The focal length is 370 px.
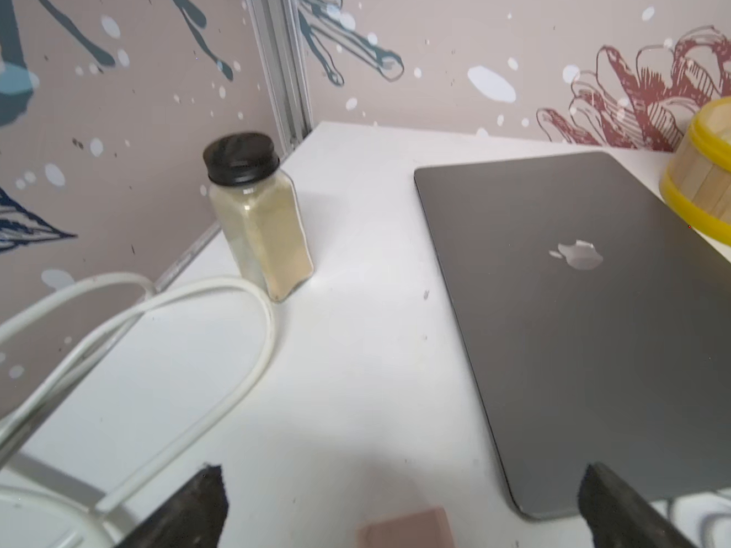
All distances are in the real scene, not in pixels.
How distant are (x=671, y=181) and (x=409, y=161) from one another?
258mm

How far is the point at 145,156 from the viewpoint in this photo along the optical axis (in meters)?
0.354

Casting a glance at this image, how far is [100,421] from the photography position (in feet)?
0.770

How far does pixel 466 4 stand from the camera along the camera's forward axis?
0.406m

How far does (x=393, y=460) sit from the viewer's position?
0.650 feet

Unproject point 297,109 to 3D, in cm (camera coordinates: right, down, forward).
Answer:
(-8.9, -20.8, 50.9)

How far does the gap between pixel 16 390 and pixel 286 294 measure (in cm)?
19.5

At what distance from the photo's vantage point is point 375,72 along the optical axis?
18.81 inches

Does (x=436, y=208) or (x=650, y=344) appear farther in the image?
(x=436, y=208)

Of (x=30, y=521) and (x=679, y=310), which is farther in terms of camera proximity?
(x=679, y=310)

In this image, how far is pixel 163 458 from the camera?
0.210 metres

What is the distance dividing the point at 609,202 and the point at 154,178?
1.374 ft

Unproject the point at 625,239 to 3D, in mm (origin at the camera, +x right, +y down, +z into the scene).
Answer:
(209, -26, 280)

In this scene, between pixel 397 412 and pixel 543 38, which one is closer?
pixel 397 412

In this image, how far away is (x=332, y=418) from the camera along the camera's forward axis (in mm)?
219

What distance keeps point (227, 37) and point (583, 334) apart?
1.450 ft

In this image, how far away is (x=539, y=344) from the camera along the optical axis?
0.730 ft

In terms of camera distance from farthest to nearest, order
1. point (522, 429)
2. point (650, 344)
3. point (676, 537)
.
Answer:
point (650, 344) → point (522, 429) → point (676, 537)

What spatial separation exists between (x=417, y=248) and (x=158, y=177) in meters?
0.253

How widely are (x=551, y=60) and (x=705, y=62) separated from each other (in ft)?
0.518

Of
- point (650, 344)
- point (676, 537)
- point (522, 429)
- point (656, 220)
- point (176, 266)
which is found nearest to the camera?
point (676, 537)

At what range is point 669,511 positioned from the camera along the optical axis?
0.165m

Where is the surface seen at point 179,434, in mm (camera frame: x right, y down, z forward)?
(-105, 86, 222)
